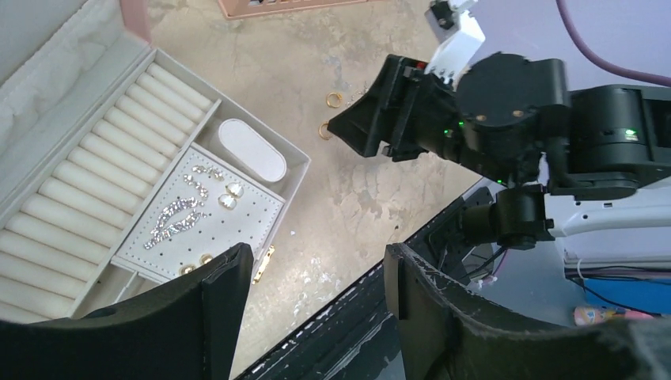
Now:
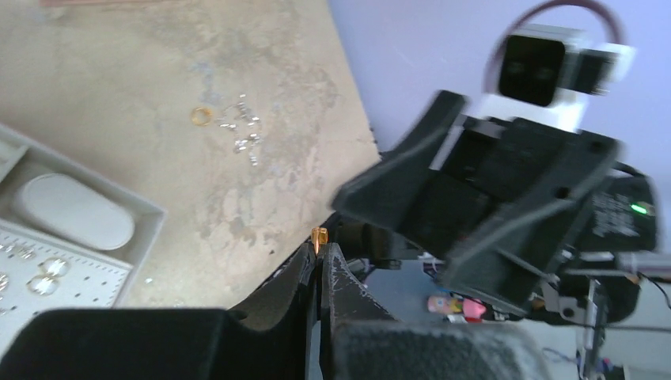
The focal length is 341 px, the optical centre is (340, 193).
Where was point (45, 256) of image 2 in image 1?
[229, 180]
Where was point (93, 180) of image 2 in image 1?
[260, 127]
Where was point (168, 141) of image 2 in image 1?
[308, 119]
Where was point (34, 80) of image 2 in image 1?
[221, 70]
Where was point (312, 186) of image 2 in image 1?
[434, 170]
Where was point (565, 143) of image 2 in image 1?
moved
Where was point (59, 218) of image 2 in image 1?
[239, 151]
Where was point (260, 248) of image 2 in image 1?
[386, 222]
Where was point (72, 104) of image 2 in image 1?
[242, 88]
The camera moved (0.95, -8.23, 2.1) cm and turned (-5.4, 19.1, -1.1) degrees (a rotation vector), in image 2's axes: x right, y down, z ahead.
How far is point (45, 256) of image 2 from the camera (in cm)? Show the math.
Match in image 1: (229, 180)
Lens distortion: small
With the camera's turn undone = (229, 180) rotated by (5.4, -19.1, 1.1) degrees = (80, 138)
Shift in y = 138 - 256 = -118 px
Pixels from centre = 138 - 193 = -55 px
Depth = (focal length * move down - pixels from centre * move ahead) / shift = (341 * (-8.23) - (-55) * 2.1) / (-118) = (-2806.43 - (-115.5)) / (-118) = -2690.93 / (-118) = 22.8 cm
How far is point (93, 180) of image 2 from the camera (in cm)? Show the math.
Match in image 1: (260, 127)
Lens distortion: small
With the camera's turn undone = (260, 127) rotated by (5.4, -19.1, 1.1) degrees = (122, 77)
Shift in y = 77 - 180 = -103 px
Pixels from centre = 77 - 193 = -116 px
Depth = (focal length * move down - pixels from centre * move ahead) / shift = (341 * (-8.23) - (-116) * 2.1) / (-103) = (-2806.43 - (-243.6)) / (-103) = -2562.83 / (-103) = 24.9 cm
